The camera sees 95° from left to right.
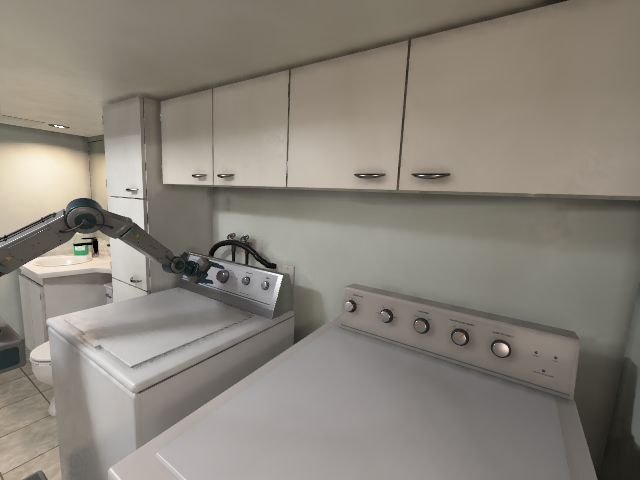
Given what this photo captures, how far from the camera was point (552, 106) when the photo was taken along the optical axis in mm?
634

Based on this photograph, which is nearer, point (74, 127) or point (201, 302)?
point (201, 302)

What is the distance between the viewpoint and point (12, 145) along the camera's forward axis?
2227 mm

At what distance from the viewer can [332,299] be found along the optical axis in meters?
1.356

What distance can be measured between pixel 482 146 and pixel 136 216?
1.523 metres

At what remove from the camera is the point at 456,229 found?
3.415 feet

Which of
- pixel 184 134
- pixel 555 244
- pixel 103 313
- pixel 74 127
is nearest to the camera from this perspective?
pixel 555 244

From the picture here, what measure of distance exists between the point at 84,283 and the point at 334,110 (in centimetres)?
238.9

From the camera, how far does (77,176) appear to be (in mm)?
2577

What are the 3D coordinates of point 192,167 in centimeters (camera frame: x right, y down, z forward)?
(-57.8, -32.9, 133.9)

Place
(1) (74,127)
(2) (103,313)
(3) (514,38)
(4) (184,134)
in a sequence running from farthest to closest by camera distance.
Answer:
(1) (74,127), (4) (184,134), (2) (103,313), (3) (514,38)

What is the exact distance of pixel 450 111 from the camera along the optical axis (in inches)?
29.22

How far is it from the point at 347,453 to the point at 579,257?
0.850 meters

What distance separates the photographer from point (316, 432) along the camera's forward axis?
23.54 inches

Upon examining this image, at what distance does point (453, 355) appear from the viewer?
86.3cm

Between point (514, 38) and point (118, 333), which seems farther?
point (118, 333)

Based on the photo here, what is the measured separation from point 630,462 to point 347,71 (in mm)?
1253

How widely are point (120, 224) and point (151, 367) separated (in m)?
0.489

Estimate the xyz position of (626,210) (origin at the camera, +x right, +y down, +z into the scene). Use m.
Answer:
(0.834, -0.080, 0.803)

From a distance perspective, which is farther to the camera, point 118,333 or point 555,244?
point 118,333

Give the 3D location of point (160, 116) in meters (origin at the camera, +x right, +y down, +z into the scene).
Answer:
(-0.775, -0.600, 1.436)

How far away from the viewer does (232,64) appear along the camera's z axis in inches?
39.38

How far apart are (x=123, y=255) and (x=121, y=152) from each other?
0.540 metres
